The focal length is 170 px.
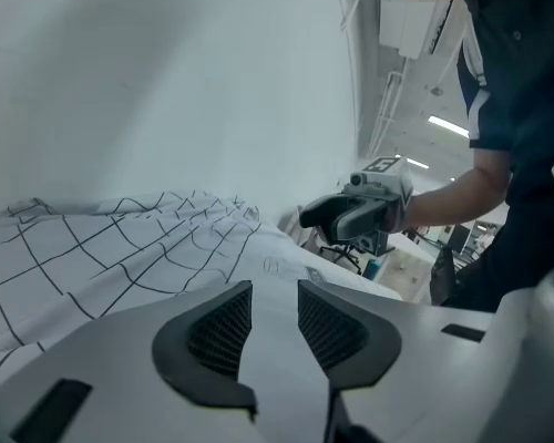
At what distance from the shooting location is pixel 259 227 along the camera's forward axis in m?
0.46

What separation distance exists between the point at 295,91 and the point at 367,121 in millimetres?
3933

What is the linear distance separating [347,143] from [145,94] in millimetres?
2720

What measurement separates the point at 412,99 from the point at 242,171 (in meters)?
4.21

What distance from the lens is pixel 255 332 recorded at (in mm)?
181

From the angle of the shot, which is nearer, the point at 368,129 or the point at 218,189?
the point at 218,189

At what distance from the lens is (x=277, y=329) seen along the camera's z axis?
0.646ft

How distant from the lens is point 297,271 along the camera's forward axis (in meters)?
0.35

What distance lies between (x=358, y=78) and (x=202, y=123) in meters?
2.21

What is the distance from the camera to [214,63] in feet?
0.95

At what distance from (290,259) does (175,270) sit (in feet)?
0.81

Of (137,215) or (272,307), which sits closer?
(272,307)

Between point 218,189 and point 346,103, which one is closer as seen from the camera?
point 218,189

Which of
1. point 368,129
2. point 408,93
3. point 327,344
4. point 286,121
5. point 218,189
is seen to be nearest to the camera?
point 327,344

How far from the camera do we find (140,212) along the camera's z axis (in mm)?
275

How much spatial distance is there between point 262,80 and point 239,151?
0.26 meters

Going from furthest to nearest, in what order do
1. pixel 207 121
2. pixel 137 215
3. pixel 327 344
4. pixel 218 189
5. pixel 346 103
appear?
1. pixel 346 103
2. pixel 218 189
3. pixel 207 121
4. pixel 137 215
5. pixel 327 344

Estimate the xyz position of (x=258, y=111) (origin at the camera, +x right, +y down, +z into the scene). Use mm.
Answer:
(-65, -386, 508)

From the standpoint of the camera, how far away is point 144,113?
0.23 metres

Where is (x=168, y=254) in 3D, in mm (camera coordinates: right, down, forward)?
(-168, 55, 237)

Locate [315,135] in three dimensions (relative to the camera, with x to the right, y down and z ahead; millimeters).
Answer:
(276, -607, 1075)

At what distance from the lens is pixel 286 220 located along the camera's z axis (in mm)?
1257

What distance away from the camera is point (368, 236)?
250 mm
